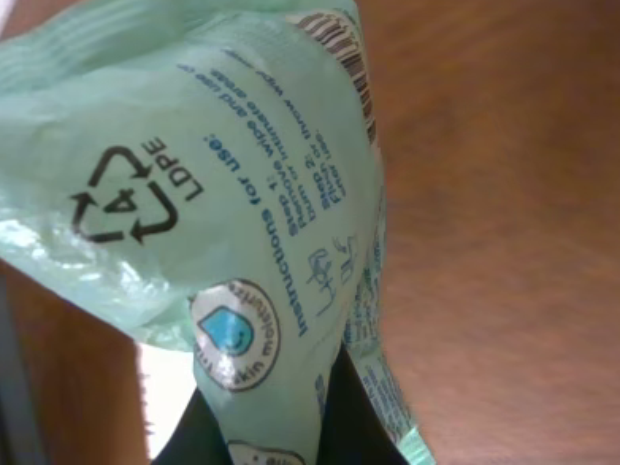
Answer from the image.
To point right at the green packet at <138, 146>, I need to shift 1.8 cm to the left and 4.7 cm up.
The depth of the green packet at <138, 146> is 6.5 cm.
